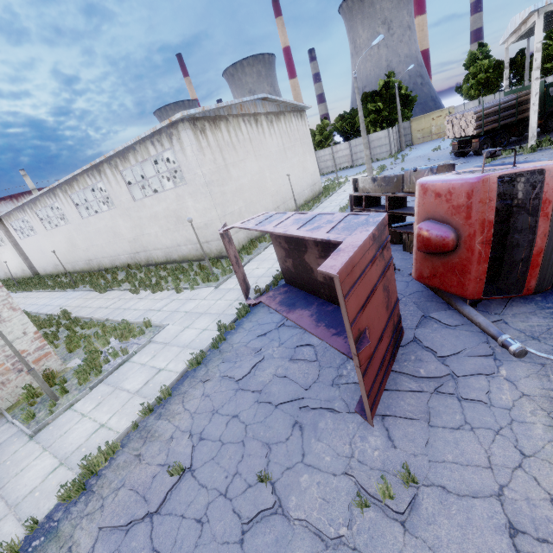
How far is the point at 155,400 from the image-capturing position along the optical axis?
23.8ft

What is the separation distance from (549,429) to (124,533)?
6.98 metres

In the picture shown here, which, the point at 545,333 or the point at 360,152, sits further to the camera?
the point at 360,152

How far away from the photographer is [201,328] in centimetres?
1027

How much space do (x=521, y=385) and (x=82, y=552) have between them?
7978 millimetres

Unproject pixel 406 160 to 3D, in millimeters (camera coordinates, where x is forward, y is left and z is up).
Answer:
(32062, -15079, 13476)

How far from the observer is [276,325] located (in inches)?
353

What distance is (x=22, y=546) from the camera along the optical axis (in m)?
4.95

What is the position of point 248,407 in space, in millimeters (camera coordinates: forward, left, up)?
(6270, 637, -2968)

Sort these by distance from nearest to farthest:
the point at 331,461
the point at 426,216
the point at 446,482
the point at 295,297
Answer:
the point at 446,482
the point at 331,461
the point at 426,216
the point at 295,297

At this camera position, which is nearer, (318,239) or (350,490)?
(350,490)

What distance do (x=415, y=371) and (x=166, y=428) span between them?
18.7ft

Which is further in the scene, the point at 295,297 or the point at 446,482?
the point at 295,297

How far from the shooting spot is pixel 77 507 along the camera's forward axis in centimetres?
531

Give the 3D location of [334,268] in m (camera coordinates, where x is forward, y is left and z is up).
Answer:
(3.98, -0.84, 0.12)

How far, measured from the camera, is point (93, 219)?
22875 millimetres

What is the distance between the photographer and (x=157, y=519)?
468 cm

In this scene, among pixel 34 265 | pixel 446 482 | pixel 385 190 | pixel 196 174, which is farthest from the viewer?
pixel 34 265

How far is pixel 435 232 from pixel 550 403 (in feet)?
12.4

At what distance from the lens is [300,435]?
5273 millimetres

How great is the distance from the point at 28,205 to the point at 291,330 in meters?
32.2

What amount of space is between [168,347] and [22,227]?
121 feet

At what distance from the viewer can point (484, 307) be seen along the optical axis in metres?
6.91
